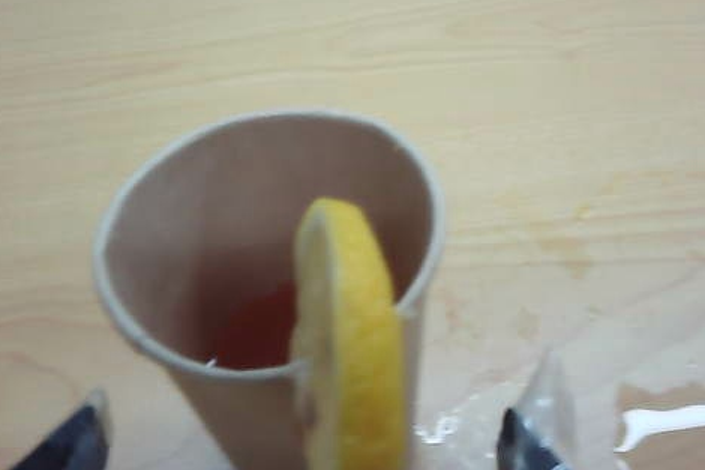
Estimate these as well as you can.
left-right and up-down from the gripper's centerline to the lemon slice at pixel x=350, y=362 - 0.008 meters to the right, 0.015 meters up
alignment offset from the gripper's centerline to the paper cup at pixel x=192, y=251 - 0.034 meters to the left, 0.024 meters down
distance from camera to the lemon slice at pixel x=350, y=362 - 0.086 meters
